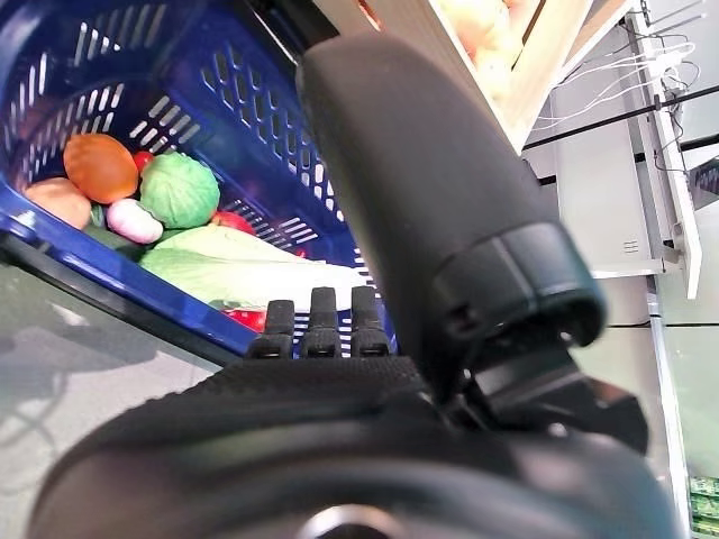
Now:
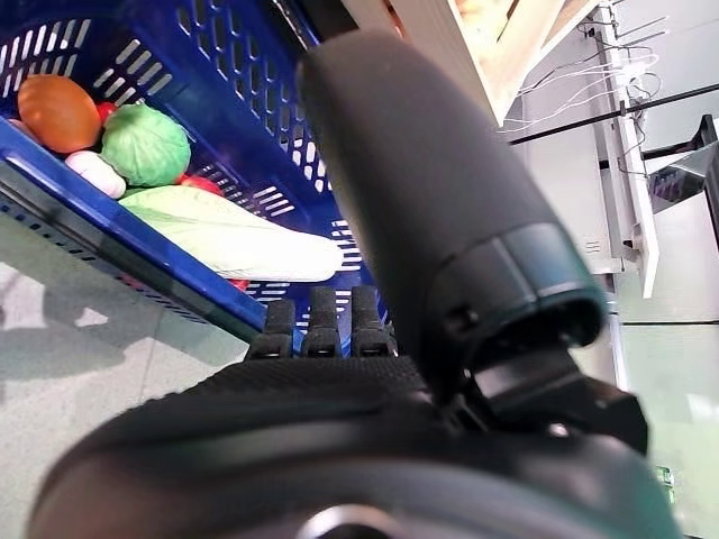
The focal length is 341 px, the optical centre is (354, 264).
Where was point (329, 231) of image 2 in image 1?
[352, 259]
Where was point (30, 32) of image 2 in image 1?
[73, 100]
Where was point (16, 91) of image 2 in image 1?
[61, 152]
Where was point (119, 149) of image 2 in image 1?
[156, 198]
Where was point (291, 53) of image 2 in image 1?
hidden
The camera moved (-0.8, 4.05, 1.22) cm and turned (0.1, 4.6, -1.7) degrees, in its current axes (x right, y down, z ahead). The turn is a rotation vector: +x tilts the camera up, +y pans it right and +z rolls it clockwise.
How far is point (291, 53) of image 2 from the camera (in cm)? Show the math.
Same point in image 1: hidden, so can't triangulate
Estimated depth ≈ 34.4 cm
